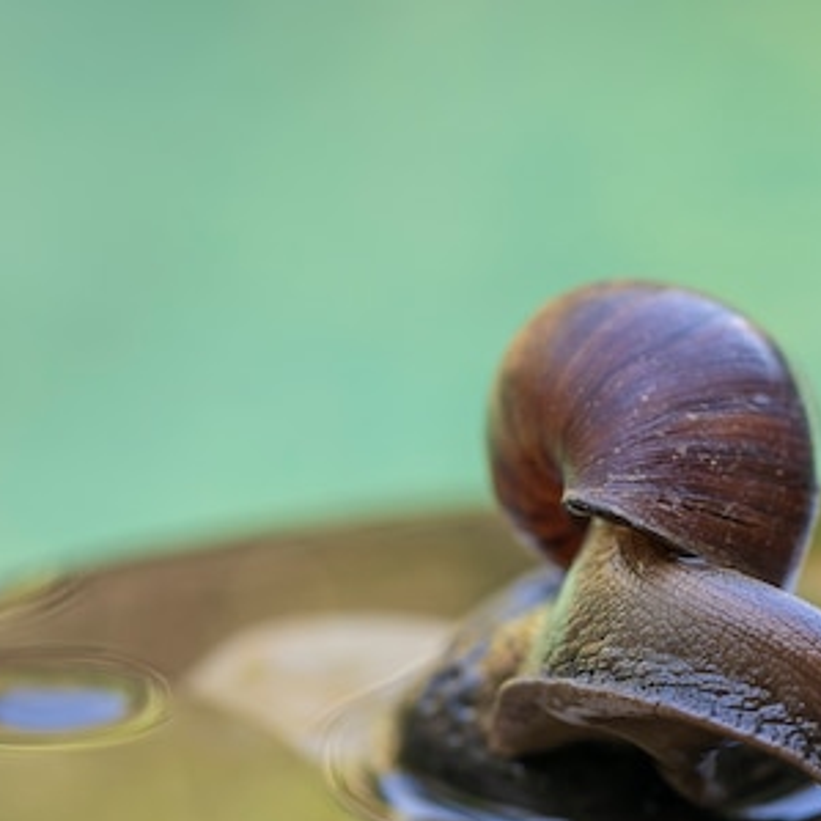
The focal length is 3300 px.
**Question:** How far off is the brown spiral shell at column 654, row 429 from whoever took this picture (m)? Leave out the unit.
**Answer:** 0.294

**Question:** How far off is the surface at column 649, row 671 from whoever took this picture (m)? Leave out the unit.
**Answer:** 0.289

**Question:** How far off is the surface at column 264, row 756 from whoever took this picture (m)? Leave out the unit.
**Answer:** 0.324

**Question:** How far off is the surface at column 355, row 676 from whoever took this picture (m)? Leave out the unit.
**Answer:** 0.345

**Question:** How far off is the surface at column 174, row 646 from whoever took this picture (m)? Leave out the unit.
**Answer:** 0.352

